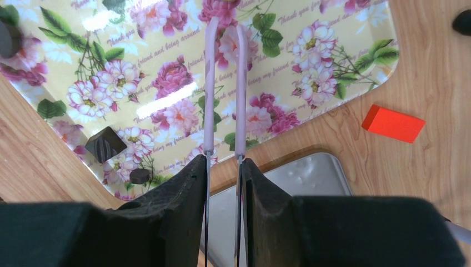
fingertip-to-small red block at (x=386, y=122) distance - 17 centimetres.
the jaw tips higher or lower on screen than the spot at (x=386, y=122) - Lower.
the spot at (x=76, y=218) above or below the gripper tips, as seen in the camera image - Below.
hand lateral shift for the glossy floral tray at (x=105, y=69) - Left 11 centimetres.
